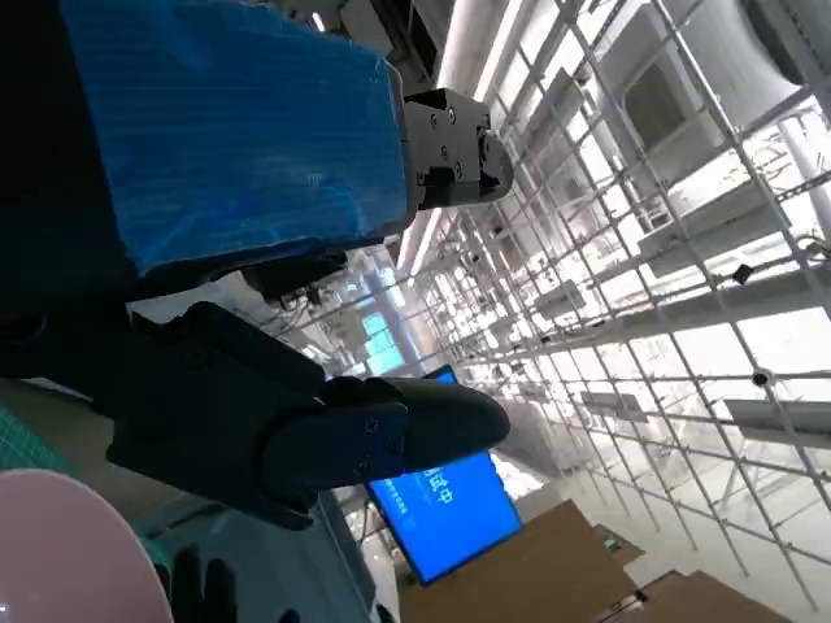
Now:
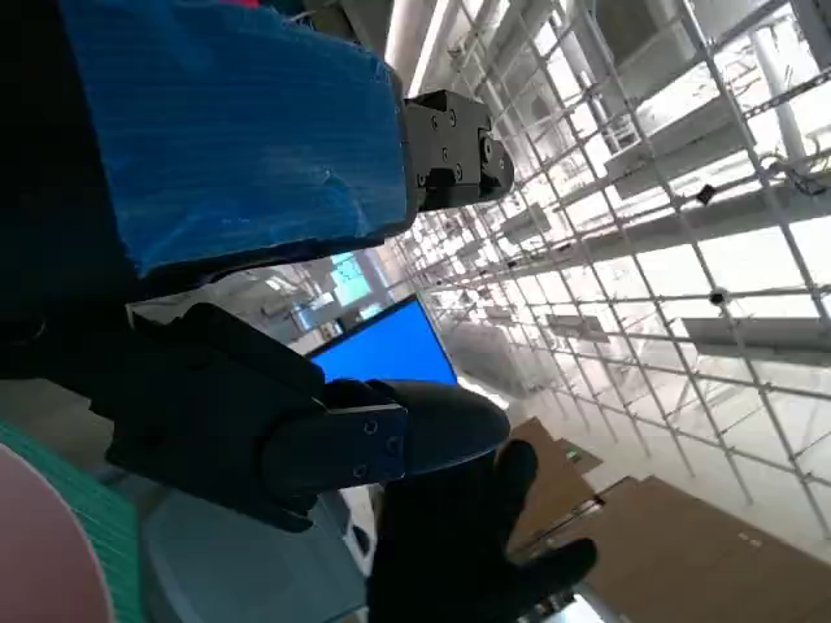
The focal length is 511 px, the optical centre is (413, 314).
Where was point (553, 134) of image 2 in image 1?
[586, 214]
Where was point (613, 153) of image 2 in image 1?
[646, 233]
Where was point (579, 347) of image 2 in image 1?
[616, 426]
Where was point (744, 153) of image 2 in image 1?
[779, 235]
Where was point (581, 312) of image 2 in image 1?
[617, 390]
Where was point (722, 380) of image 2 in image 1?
[772, 468]
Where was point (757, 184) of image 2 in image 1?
[795, 265]
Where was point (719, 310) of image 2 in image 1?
[764, 392]
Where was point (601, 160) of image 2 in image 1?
[635, 239]
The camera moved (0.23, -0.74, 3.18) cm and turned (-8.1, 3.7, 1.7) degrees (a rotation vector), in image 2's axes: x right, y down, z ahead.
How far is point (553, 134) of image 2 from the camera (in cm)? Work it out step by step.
In image 1: (586, 214)
Lens distortion: small
Without the rotation = (586, 214) rotated by (8.1, -3.7, -1.7) degrees = (552, 134)
Shift in x = 552 - 553 = -1 px, too small to triangulate
Estimated depth: about 399.6 cm
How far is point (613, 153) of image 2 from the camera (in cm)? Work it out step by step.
In image 1: (646, 233)
Lens distortion: small
Without the rotation = (646, 233) rotated by (8.1, -3.7, -1.7) degrees = (611, 153)
Shift in x = 611 - 613 = -2 px, too small to triangulate
Estimated depth: about 350.8 cm
